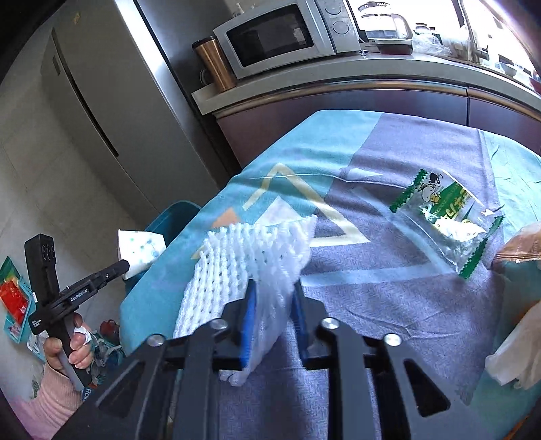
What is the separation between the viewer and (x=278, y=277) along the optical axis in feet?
0.421

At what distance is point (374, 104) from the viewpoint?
38.0 cm

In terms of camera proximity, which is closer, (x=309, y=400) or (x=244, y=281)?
(x=309, y=400)

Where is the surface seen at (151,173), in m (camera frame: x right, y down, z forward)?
(-0.502, -0.254, 0.739)

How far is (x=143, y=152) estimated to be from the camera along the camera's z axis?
25.33 inches

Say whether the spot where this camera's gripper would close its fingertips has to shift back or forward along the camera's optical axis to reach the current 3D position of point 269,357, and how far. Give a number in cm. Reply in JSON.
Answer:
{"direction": "back", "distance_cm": 1.8}

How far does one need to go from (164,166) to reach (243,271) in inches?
28.16

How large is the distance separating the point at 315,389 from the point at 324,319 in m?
0.051

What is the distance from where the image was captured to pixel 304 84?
41.1cm

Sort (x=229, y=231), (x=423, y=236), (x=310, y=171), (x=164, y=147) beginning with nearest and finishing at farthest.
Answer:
(x=423, y=236)
(x=229, y=231)
(x=310, y=171)
(x=164, y=147)

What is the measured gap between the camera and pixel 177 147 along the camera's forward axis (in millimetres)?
581

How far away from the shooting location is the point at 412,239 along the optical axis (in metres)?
0.126

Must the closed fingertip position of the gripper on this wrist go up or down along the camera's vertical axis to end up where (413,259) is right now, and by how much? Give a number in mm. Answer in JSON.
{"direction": "up", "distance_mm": 20}

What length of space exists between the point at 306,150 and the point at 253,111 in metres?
0.368

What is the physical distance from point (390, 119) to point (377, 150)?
103mm

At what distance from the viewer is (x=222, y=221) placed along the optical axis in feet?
0.693

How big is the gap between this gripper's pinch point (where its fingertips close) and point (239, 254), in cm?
4.0

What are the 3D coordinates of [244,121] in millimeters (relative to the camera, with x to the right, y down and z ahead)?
(-81, -335, 545)

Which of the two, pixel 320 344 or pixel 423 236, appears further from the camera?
pixel 423 236

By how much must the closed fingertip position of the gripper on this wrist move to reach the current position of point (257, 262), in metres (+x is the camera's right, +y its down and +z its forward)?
(-0.011, -0.017, 0.012)

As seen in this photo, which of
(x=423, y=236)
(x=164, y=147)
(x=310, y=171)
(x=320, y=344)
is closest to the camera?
(x=320, y=344)

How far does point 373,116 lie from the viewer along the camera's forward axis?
0.260 meters

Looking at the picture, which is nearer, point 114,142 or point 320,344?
point 320,344

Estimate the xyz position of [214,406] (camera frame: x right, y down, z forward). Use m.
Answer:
(-0.016, 0.049, 0.043)

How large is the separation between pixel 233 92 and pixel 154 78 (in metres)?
0.241

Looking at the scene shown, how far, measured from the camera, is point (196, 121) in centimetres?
55.6

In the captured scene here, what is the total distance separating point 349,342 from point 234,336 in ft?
0.146
